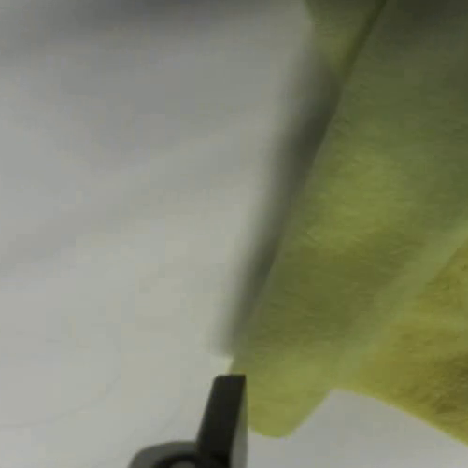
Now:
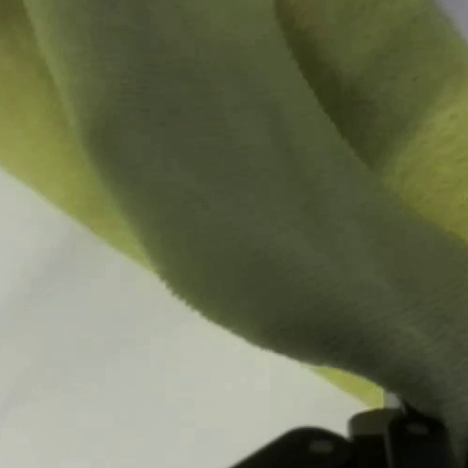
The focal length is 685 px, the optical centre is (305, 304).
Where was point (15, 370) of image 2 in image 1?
[191, 240]
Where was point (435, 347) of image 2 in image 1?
moved
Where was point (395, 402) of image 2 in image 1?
on the gripper
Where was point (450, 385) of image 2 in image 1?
on the gripper
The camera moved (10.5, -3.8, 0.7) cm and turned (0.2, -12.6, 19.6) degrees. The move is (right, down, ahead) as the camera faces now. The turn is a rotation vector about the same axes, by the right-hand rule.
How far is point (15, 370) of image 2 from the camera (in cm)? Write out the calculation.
Same point in image 1: (191, 240)
Lens distortion: small
With the camera's turn undone = (191, 240) rotated by (-0.2, 12.6, -19.6) degrees = (326, 259)
Shift in x = 326 - 15 = 311 px
Pixels from centre = 326 - 305 = 21 px
Depth = (focal length * move right - pixels from centre * move ahead) / shift = (685 * 10.5 - 21 * 0.7) / 311 = (7192.5 - 14.7) / 311 = 7177.8 / 311 = 23.1 cm
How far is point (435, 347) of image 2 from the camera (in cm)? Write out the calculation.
Same point in image 1: it moved, so can't triangulate
Estimated depth ~ 14.3 cm
